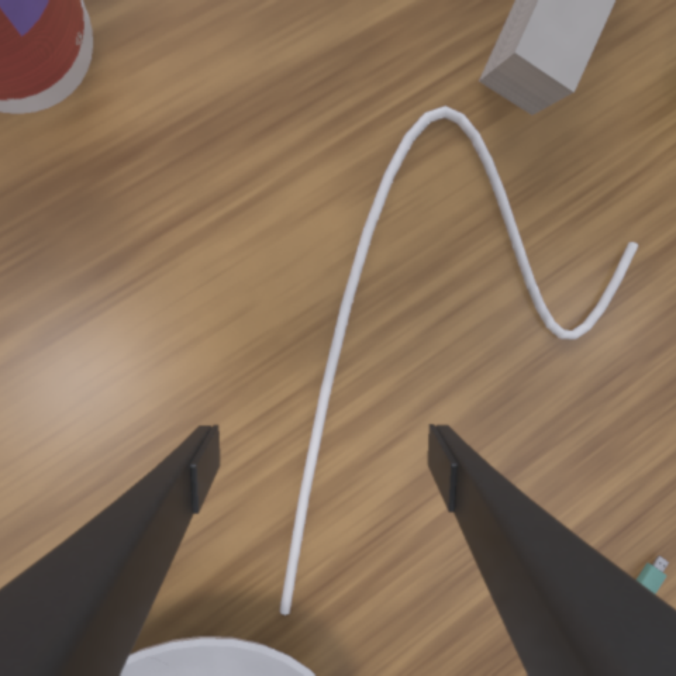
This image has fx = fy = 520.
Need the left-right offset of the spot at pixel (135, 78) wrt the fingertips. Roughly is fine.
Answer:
0.08 m left
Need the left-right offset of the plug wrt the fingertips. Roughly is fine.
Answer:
0.19 m right
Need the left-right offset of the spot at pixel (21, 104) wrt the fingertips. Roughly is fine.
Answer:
0.12 m left
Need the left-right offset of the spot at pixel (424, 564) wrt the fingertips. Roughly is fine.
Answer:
0.05 m right
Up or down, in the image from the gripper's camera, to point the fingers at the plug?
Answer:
down
